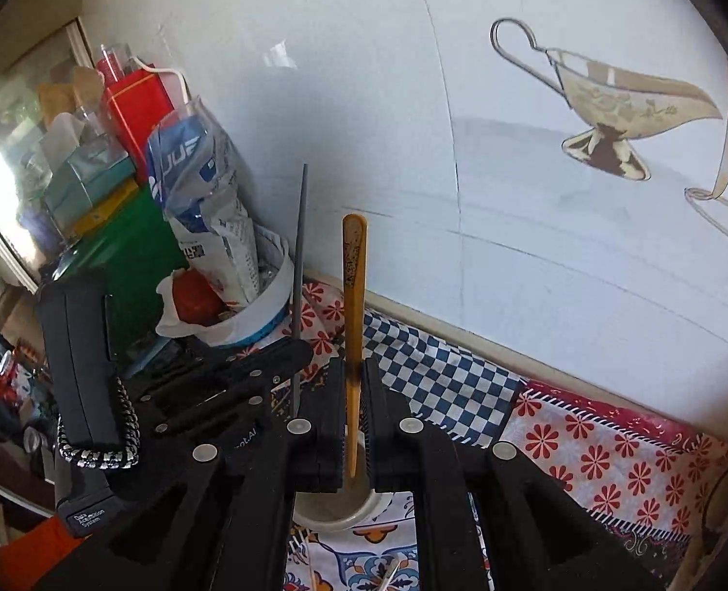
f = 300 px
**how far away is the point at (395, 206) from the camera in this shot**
Maybe 9.9 in.

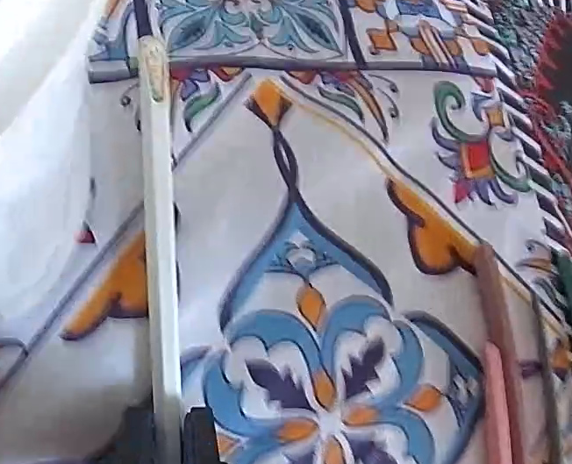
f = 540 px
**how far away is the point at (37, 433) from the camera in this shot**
Maybe 4.8 in.

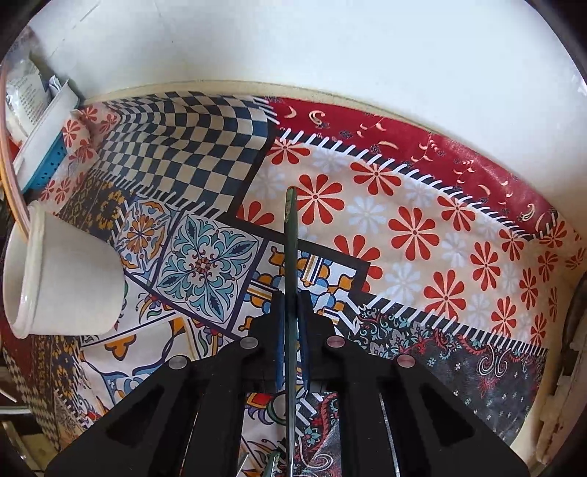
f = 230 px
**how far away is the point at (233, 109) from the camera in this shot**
Maybe 6.2 in.

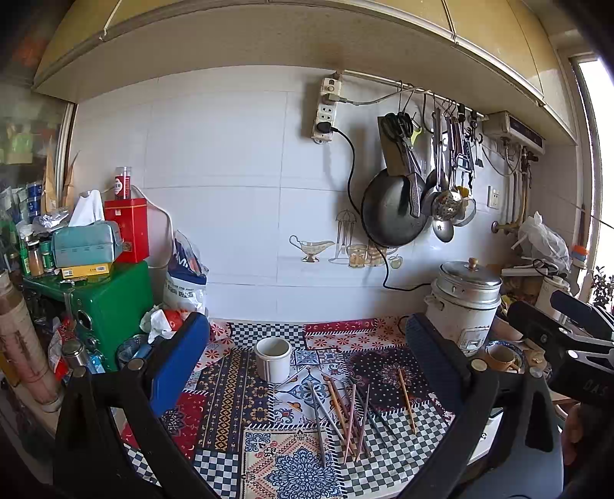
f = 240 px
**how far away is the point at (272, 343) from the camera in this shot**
Maybe 22.4 in.

